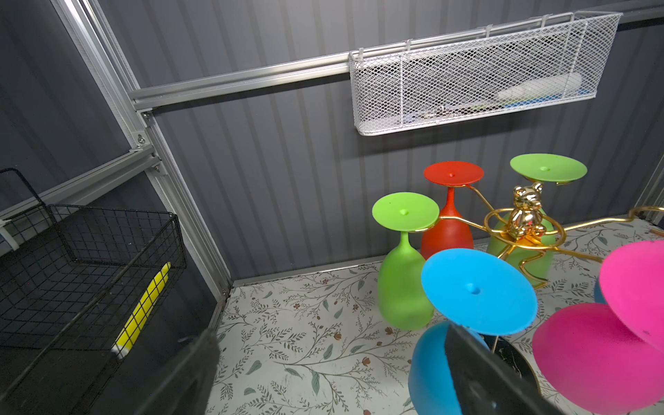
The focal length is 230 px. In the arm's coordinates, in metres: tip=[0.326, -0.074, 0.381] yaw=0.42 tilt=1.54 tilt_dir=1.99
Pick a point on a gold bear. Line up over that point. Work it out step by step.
Gold bear: at (524, 222)
Where the gripper would land: below the picture
Error right in the picture ≈ 0.187 m
Error up in the picture ≈ 0.134 m
Picture right, in the arm's axes = (cos(yaw), sin(yaw)) = (cos(0.42), sin(0.42)) = (0.913, 0.408)
Picture up, in the arm's axes = (-sin(yaw), cos(yaw)) = (-0.408, 0.913)
Move = error right × picture right + error up × picture up = 0.187 × (0.913, 0.408) + 0.134 × (-0.408, 0.913) = (0.116, 0.199) m
Goal = tip + move = (0.326, -0.074) + (0.116, 0.199) = (0.442, 0.125) m
Distance to move = √(0.116² + 0.199²) = 0.230 m
Lined up already (within 0.02 m)? 0.230 ≥ 0.02, so no
